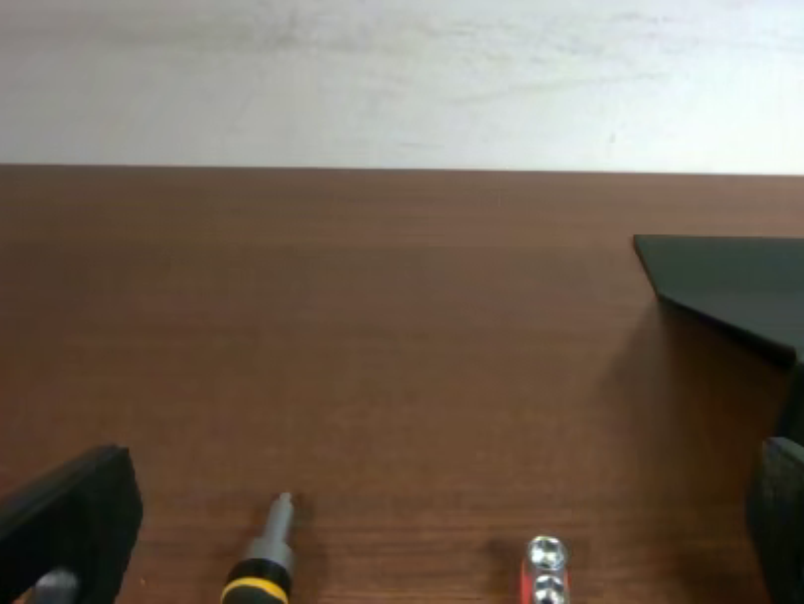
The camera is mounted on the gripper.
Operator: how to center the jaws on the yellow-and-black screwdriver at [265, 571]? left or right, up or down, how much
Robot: 68 mm left and 142 mm down.
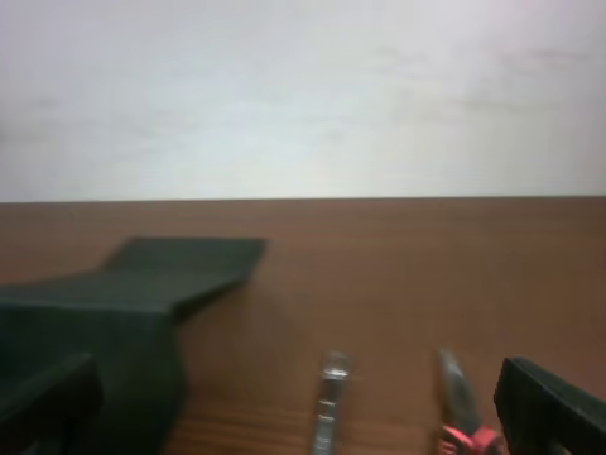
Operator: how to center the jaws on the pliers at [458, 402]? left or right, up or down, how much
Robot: 108 mm right and 152 mm down.
